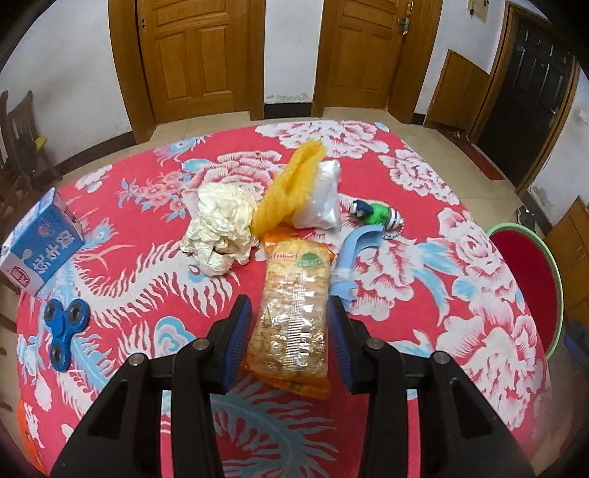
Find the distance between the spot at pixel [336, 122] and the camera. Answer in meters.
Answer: Depth: 0.312 meters.
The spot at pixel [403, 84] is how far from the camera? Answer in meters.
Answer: The camera is 1.474 meters from the spot at pixel [403, 84].
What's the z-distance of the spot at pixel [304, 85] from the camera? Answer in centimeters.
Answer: The spot at pixel [304, 85] sits about 130.5 centimeters away.
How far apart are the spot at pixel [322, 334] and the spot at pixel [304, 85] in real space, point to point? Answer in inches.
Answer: approx 65.3 inches
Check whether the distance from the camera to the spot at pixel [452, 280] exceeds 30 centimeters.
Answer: no
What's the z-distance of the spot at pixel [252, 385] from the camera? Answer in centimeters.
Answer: It's roughly 11.4 centimeters from the lens.
